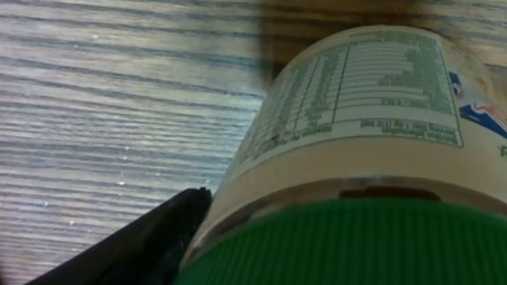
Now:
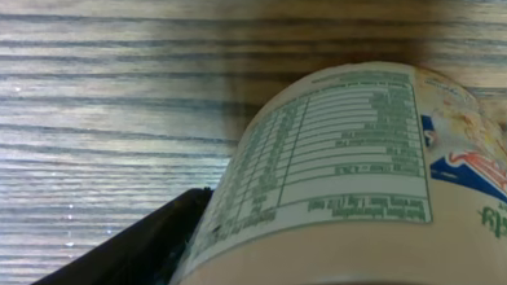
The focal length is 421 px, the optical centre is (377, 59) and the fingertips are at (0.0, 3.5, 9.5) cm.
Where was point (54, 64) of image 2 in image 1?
[131, 16]
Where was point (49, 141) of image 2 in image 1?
[116, 87]
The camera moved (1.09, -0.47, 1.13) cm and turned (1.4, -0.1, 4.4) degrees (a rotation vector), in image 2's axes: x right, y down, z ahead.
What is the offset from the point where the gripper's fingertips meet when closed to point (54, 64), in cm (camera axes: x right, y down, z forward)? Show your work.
In image 1: (131, 16)
Lens distortion: small
With the camera's turn undone = (131, 16) rotated by (-1.4, 0.1, -4.4) degrees = (130, 45)
Parallax in x = 130 - 54 = 76 px
Pixels from centre = 130 - 377 = -247 px
Depth = (focal length * move right - pixels from centre * move ahead) / parallax = (421 * 1.09 - (-247) * 1.13) / 76 = (458.89 - (-279.11)) / 76 = 738 / 76 = 9.7 cm
Right of the camera = (x - centre x) * depth / focal length = (54 - 377) * 9.7 / 421 = -7.4 cm
Down from the camera = (y - centre y) * depth / focal length = (64 - 59) * 9.7 / 421 = 0.1 cm
From the fingertips = (right, down, depth) - fingertips = (-7.4, 0.1, 9.7) - (0.0, 3.5, 9.5) = (-7.4, -3.4, 0.2) cm
Between the fingers? no
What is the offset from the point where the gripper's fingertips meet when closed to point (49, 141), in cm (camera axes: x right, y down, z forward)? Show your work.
In image 1: (116, 87)
Lens distortion: small
With the camera's turn undone = (116, 87) rotated by (-1.4, 0.1, -4.4) degrees = (120, 117)
Parallax in x = 120 - 49 = 71 px
Pixels from centre = 120 - 377 = -257 px
Depth = (focal length * move right - pixels from centre * move ahead) / parallax = (421 * 1.09 - (-257) * 1.13) / 71 = (458.89 - (-290.41)) / 71 = 749.3 / 71 = 10.6 cm
Right of the camera = (x - centre x) * depth / focal length = (49 - 377) * 10.6 / 421 = -8.3 cm
Down from the camera = (y - centre y) * depth / focal length = (141 - 59) * 10.6 / 421 = 2.1 cm
From the fingertips = (right, down, depth) - fingertips = (-8.3, 2.1, 10.6) - (0.0, 3.5, 9.5) = (-8.3, -1.4, 1.1) cm
Between the fingers? no
